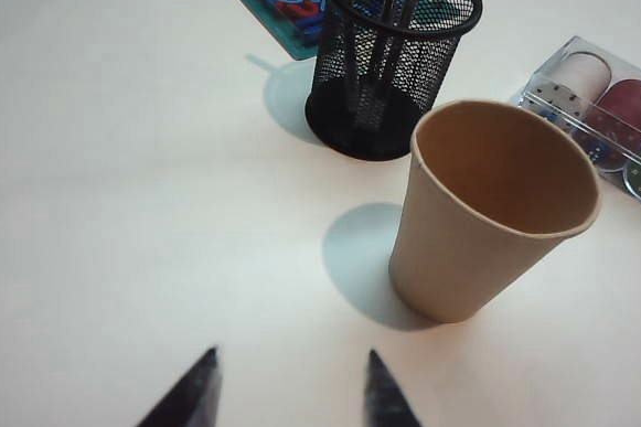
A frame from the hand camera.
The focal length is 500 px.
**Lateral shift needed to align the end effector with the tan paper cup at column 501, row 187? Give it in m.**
0.087 m right.

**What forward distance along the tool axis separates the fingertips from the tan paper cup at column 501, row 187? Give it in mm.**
Around 148 mm forward.

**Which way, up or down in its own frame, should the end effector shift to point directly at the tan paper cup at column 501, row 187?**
Shift down.

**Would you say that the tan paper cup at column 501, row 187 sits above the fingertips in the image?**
Yes.

